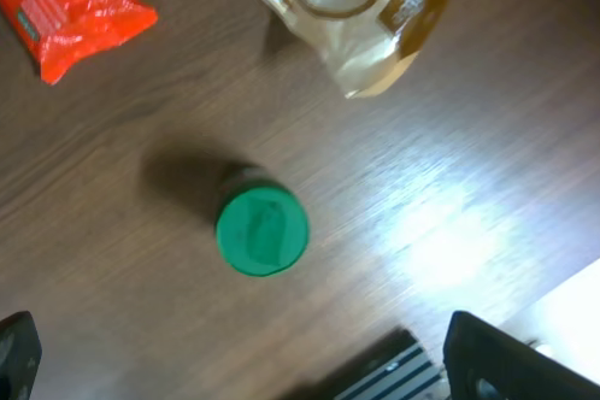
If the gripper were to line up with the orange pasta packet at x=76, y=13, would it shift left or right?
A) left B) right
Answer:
A)
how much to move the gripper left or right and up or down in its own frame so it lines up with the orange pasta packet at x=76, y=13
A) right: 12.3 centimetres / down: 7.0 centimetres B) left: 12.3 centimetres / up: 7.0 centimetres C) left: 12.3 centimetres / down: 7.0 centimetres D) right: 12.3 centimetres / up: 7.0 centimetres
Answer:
B)
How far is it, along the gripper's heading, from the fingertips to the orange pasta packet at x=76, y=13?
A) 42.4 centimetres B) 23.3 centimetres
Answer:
B)
